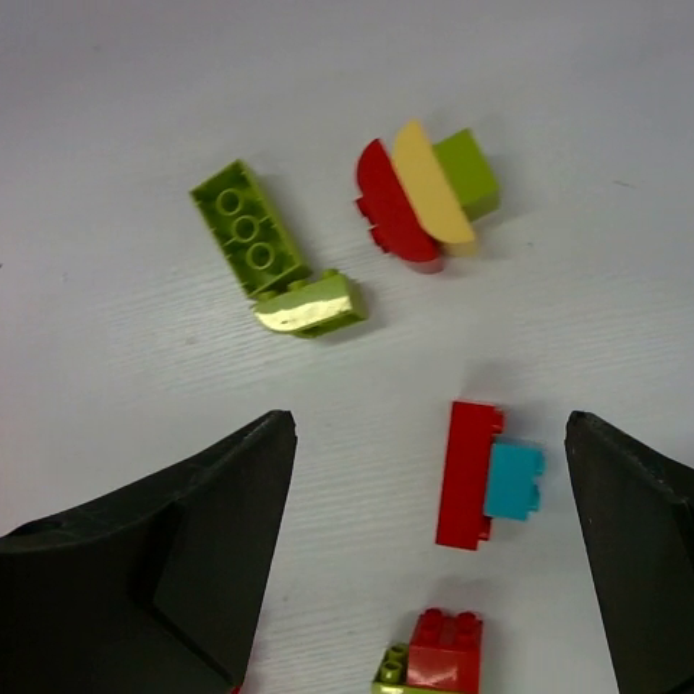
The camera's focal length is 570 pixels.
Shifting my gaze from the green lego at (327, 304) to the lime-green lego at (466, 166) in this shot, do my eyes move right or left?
right
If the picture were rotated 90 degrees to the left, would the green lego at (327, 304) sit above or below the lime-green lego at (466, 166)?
below
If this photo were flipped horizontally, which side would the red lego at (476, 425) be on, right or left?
left
